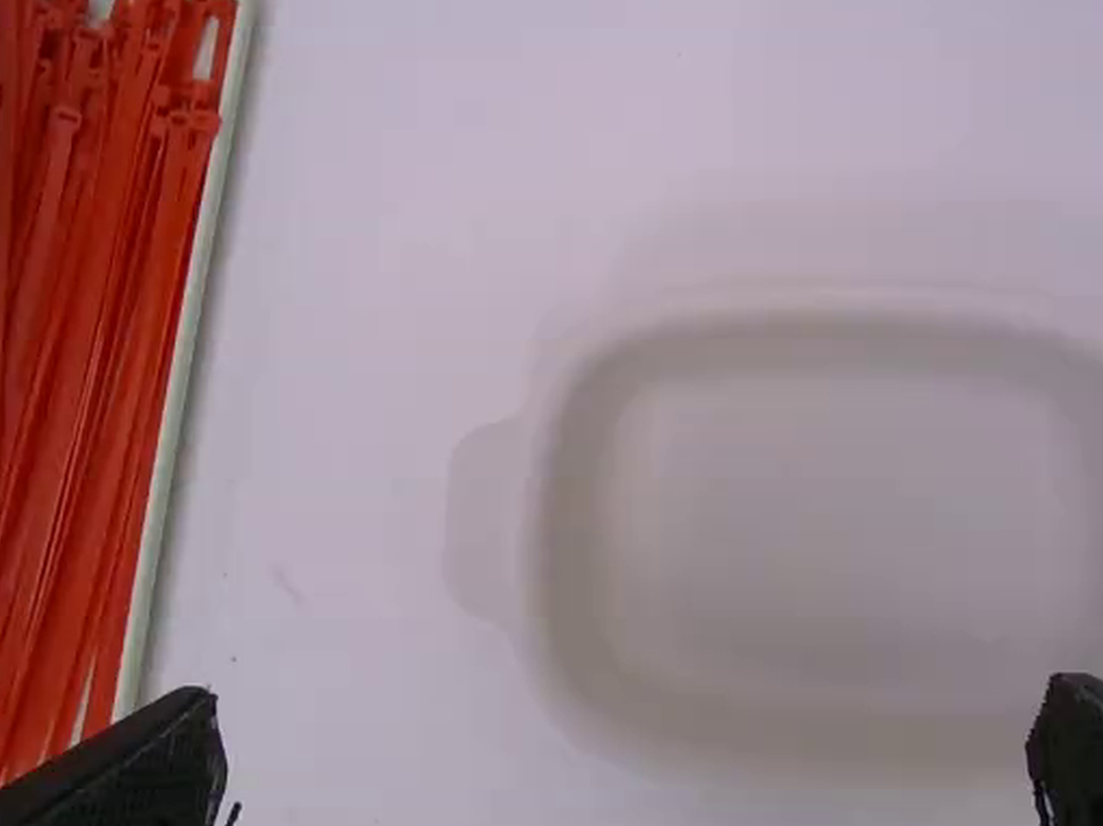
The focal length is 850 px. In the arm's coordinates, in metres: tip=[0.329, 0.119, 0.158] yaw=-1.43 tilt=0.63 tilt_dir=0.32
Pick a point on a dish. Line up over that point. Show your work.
Dish: pixel (866, 541)
Spot straight below the gripper: (712, 617)
Gap right in the image ≈ 0.051 m
Gap up in the image ≈ 0.024 m
Image right, in the arm's axes = (cos(yaw), sin(yaw)) = (cos(-1.43), sin(-1.43)) = (0.140, -0.990)
Image up, in the arm's axes = (-sin(yaw), cos(yaw)) = (0.990, 0.140)
Move = gap right × image right + gap up × image up = 0.051 × (0.140, -0.990) + 0.024 × (0.990, 0.140) = (0.031, -0.047) m
New position = tip + move = (0.329, 0.119) + (0.031, -0.047) = (0.360, 0.072) m
Distance to move = √(0.031² + (-0.047)²) = 0.056 m
Lined up before the move (within 0.02 m)? 0.056 ≥ 0.02, so no
